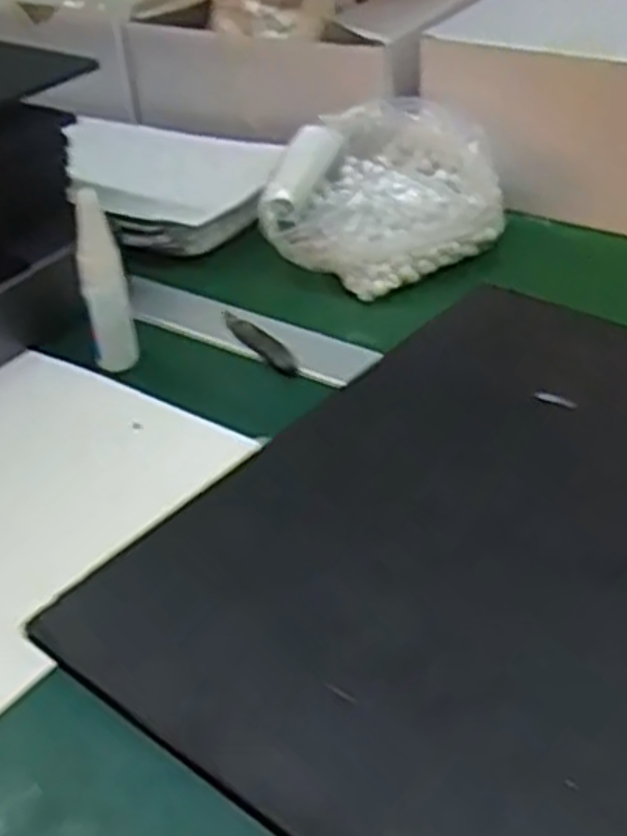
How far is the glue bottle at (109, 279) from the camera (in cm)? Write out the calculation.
Edge pixels: (83, 186), (121, 372)
Real size ≈ 10.9 cm
Apparent size = sqrt((121 - 83)^2 + (372 - 186)^2) = 190 px
Focal length ≈ 990 px
Distance from the camera = focal length * real size / apparent size = 990 * 10.9 / 190 = 56.8 cm
